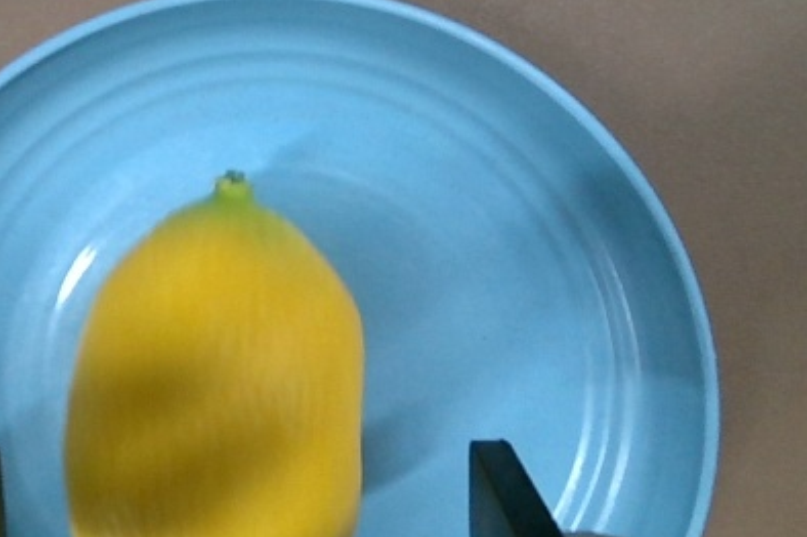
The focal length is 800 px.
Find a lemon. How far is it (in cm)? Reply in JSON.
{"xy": [211, 437], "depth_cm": 13.6}
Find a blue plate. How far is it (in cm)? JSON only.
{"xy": [513, 263], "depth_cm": 17.7}
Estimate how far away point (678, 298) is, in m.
0.17
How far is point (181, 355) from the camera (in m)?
0.14
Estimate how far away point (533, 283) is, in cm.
17.7
